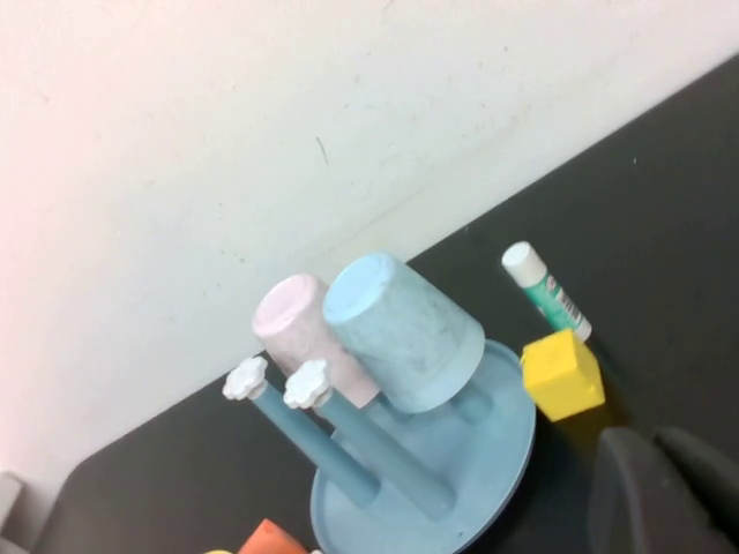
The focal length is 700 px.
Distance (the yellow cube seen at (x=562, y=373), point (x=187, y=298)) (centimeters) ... 36.3
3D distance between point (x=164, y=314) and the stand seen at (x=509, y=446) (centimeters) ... 36.0
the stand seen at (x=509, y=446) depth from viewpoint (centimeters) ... 38.0
